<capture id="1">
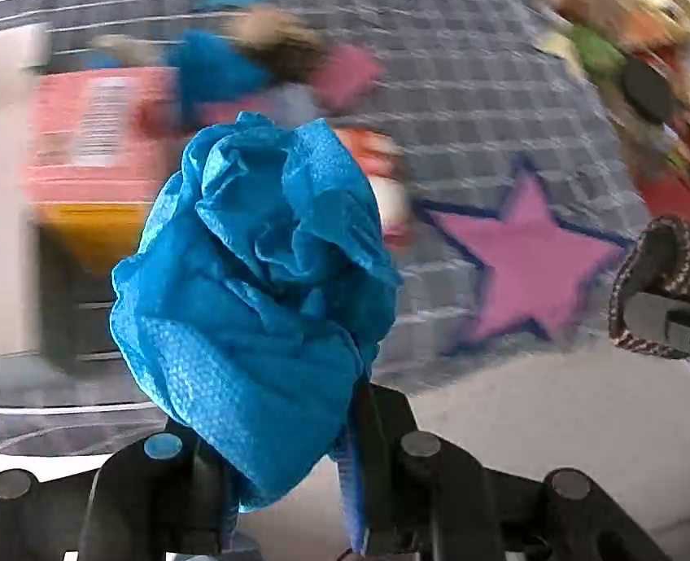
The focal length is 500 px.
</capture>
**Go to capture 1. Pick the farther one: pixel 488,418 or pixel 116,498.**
pixel 488,418

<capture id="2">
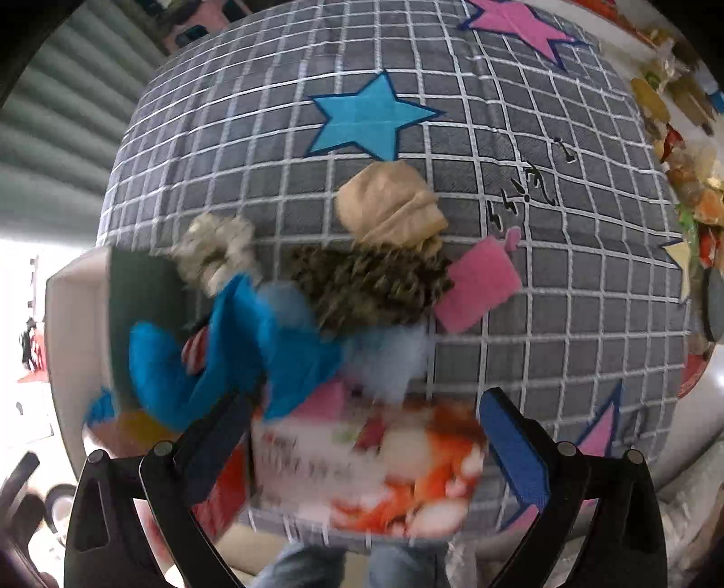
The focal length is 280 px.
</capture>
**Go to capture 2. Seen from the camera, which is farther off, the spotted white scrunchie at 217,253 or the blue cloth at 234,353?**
spotted white scrunchie

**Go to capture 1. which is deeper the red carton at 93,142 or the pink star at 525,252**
pink star

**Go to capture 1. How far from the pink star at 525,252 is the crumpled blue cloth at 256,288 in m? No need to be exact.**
0.40

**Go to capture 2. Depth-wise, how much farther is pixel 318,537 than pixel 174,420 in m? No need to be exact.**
0.08

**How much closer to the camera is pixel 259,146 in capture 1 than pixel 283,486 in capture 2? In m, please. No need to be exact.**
0.06

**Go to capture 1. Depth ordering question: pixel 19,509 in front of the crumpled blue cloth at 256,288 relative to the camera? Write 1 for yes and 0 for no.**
1

